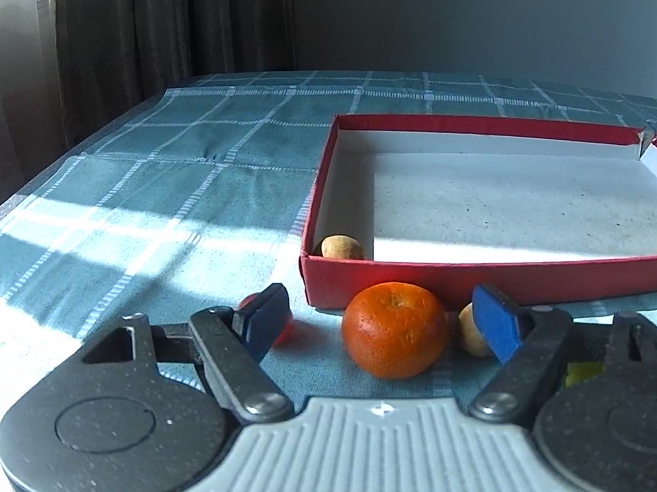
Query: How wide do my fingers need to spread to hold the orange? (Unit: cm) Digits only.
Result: 4.4
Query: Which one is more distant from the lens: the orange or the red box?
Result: red box
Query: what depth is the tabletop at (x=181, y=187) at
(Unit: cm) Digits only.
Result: 28.5
